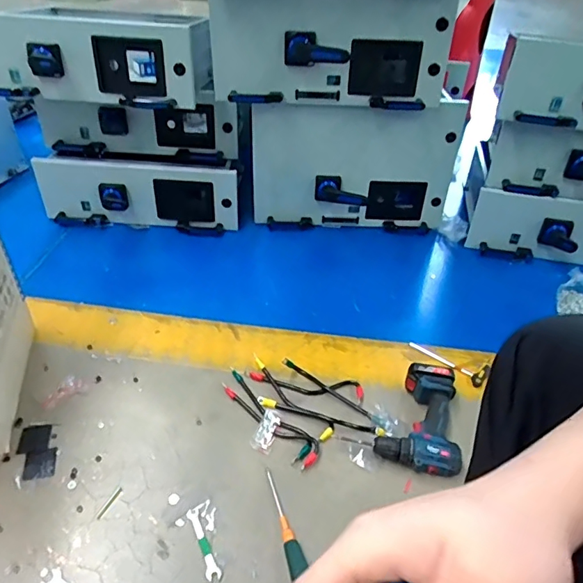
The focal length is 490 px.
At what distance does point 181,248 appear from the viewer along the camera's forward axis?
4.829 ft

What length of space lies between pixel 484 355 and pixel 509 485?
92.2 centimetres

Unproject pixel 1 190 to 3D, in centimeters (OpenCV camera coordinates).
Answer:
(-100.6, -34.8, 169.2)

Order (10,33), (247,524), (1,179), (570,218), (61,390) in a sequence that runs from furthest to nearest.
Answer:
1. (1,179)
2. (570,218)
3. (10,33)
4. (61,390)
5. (247,524)

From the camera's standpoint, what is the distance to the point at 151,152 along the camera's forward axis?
4.778 feet

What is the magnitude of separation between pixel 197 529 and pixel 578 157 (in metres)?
1.23

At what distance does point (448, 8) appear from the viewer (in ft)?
3.70

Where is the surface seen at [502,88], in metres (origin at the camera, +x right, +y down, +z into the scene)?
(0.620, -0.595, 1.433)

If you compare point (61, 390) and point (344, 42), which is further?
point (344, 42)

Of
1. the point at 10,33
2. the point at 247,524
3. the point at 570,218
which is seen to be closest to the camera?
the point at 247,524

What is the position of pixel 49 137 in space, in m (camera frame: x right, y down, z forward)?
(-0.721, -0.458, 1.451)

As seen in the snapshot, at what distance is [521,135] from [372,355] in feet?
2.24

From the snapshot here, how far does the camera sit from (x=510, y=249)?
4.625ft

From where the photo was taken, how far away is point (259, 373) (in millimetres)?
1041

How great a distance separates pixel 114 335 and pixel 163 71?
663 millimetres

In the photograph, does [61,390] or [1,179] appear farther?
[1,179]

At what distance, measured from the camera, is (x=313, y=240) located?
58.71 inches

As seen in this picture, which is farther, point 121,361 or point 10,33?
point 10,33

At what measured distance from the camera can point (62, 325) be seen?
1145 millimetres

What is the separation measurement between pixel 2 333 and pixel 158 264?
0.58 meters

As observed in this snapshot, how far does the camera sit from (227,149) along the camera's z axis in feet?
4.86

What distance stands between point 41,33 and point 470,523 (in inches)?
54.16

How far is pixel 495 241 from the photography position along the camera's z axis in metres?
1.41
